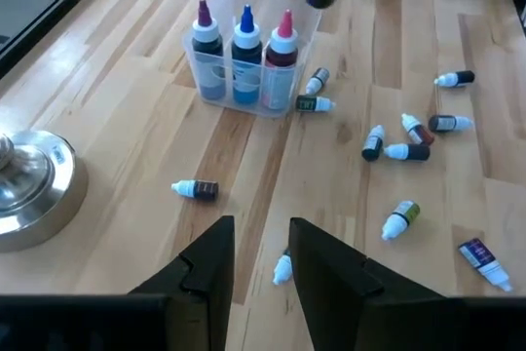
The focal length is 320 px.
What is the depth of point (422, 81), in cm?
42.9
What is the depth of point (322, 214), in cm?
32.4
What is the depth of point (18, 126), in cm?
39.2
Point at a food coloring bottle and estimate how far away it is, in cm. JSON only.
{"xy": [206, 34], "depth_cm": 32.7}
